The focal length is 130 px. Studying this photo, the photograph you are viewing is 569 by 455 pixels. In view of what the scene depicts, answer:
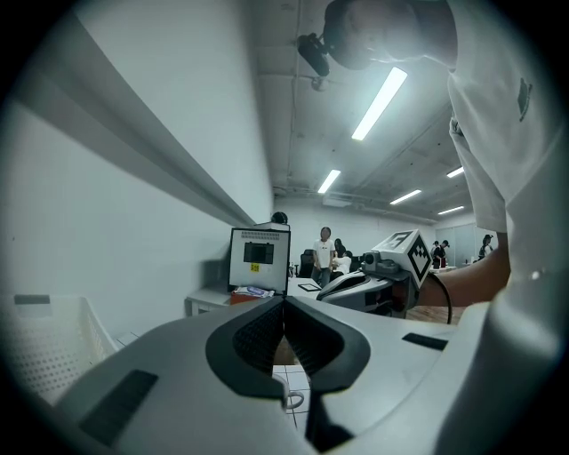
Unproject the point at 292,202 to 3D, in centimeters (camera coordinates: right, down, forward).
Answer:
(29.0, -99.0, 496.8)

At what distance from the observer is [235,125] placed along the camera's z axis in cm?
88.1

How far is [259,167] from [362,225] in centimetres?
460.4

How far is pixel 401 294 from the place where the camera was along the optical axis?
13.2 centimetres

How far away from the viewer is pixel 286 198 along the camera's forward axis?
16.374 ft

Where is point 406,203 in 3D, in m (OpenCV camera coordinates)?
(5.058, -1.061, 4.414)

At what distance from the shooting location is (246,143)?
48.33 inches

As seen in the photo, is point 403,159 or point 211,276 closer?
point 211,276

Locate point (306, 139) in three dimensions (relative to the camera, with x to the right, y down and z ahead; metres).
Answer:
(0.435, -1.853, 2.458)

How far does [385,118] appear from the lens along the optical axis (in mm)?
1630

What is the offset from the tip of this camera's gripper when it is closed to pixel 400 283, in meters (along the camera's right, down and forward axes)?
(0.140, 0.018, 0.024)

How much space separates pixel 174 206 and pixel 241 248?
49.2 centimetres

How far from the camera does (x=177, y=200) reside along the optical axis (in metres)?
0.62

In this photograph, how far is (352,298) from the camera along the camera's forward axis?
150 mm

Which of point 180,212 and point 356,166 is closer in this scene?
point 180,212

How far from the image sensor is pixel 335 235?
4.80m

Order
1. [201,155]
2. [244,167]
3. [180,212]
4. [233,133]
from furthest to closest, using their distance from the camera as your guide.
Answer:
1. [244,167]
2. [233,133]
3. [180,212]
4. [201,155]

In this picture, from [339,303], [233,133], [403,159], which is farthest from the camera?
[403,159]

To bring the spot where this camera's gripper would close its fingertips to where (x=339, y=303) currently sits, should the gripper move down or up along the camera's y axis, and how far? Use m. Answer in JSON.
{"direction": "down", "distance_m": 0.044}

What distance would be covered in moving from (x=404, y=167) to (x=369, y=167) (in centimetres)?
104.0

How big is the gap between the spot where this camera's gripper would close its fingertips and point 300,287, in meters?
1.27

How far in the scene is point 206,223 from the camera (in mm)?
955

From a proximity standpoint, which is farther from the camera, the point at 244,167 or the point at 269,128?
the point at 269,128

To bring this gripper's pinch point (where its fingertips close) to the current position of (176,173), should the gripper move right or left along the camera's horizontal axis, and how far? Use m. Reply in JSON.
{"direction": "left", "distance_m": 0.589}

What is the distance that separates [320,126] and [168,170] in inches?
102.41

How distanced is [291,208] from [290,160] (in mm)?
2116

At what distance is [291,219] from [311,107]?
3535 millimetres
